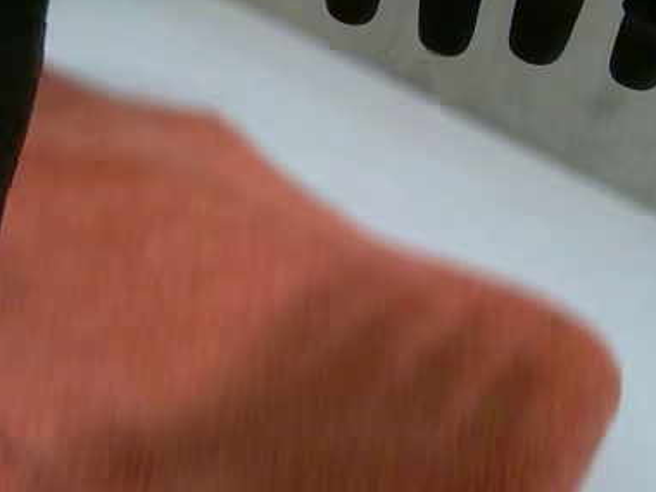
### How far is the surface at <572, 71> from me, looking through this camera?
62.5 centimeters, roughly.

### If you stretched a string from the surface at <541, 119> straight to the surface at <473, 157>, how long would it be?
Straight line: 11.3 centimeters.

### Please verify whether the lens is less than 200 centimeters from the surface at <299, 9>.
Yes

